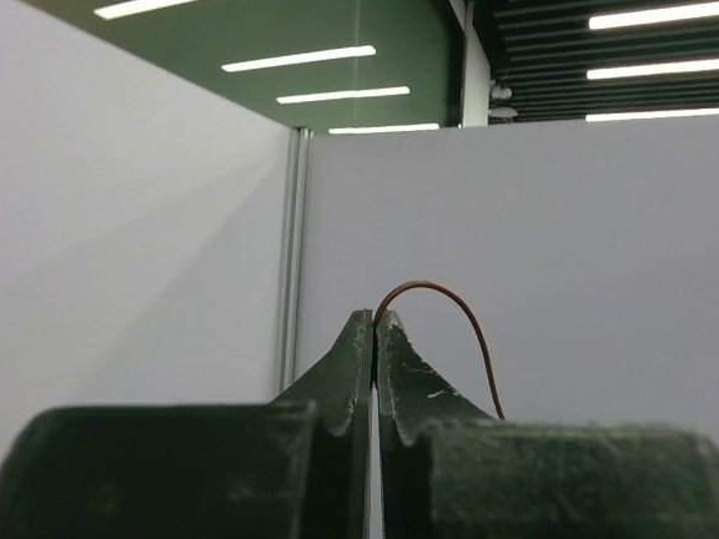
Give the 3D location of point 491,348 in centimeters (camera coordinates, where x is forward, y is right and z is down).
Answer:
(76.1, 20.7, 12.4)

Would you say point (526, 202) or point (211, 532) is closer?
point (211, 532)

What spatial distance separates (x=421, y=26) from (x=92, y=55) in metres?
1.840

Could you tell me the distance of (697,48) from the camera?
2.771 metres

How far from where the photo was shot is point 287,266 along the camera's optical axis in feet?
2.951

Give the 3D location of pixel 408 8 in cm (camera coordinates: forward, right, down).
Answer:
(195.6, 20.2, -107.0)

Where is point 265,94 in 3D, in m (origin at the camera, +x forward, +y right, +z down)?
(1.312, -0.254, -0.474)

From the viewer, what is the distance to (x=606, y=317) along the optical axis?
0.691 meters

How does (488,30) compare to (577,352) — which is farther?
(488,30)

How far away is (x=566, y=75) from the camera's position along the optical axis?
320.2 cm

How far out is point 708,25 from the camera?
254.1cm

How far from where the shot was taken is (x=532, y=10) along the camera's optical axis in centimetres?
252.3

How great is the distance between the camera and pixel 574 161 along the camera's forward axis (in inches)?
28.08

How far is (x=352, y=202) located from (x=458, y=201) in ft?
0.631

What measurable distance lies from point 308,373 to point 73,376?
55.7 centimetres

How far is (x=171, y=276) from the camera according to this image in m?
0.669

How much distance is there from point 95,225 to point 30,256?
79 mm

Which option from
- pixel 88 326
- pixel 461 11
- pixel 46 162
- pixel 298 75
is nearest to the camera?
pixel 46 162

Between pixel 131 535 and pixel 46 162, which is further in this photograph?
pixel 46 162

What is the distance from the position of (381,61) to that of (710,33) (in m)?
2.113

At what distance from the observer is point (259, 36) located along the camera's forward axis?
1.248 metres

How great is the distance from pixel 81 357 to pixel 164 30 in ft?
2.544

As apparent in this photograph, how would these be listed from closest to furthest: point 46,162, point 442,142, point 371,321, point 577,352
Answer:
1. point 371,321
2. point 46,162
3. point 577,352
4. point 442,142
